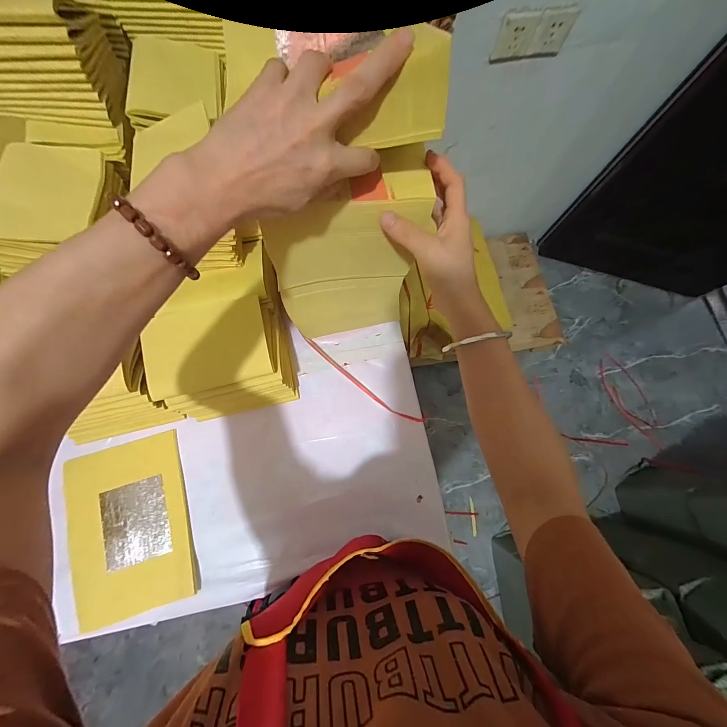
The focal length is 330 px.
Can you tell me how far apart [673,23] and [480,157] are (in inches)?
22.61

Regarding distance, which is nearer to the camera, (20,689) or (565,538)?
(20,689)

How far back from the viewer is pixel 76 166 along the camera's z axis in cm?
45.4

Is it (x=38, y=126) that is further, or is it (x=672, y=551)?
(x=672, y=551)

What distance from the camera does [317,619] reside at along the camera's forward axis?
232mm

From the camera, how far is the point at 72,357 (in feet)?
0.553

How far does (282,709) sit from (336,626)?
0.058m

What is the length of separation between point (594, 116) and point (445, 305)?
1287 millimetres

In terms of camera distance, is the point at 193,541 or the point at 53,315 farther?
the point at 193,541

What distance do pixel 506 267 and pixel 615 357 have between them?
65.3cm

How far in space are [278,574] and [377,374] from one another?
1.031ft

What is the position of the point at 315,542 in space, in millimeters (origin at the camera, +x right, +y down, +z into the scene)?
(-68, 253, 460)

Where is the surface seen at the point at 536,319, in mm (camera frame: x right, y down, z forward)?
(751, -194, 1432)

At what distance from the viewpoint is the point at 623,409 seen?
1494mm

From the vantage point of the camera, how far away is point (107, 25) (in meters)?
0.466

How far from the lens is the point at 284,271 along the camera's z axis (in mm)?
355

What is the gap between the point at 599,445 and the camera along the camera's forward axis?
4.798 feet

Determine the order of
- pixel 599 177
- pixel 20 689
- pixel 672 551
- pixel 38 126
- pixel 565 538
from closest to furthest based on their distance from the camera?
pixel 20 689 < pixel 565 538 < pixel 38 126 < pixel 672 551 < pixel 599 177

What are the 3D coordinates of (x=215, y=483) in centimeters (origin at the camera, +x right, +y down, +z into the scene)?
(-23.9, 19.3, 51.9)

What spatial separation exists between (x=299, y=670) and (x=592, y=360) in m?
1.759

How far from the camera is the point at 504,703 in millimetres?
172

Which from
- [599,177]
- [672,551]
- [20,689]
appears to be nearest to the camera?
[20,689]

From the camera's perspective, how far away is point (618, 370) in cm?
153.2
